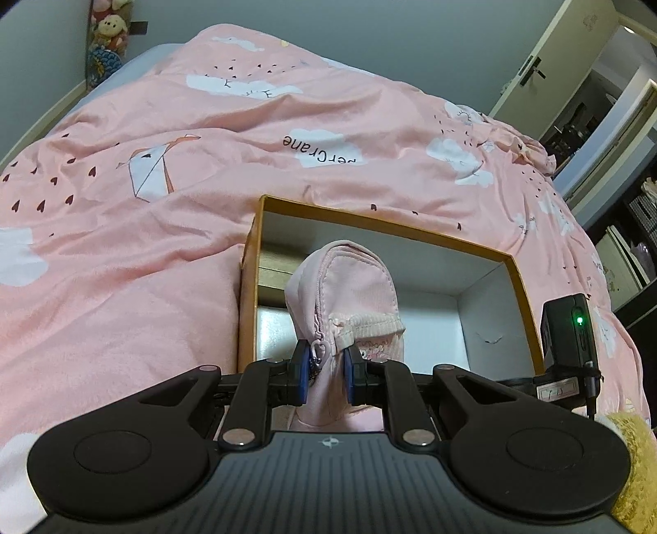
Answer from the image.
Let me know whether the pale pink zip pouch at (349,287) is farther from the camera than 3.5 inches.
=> Yes.
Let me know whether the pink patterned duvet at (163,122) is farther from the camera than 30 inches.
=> No.
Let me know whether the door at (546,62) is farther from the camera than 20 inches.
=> Yes.
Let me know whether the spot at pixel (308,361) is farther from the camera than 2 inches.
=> Yes.
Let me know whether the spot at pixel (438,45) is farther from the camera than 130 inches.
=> No.
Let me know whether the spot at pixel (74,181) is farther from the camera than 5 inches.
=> Yes.
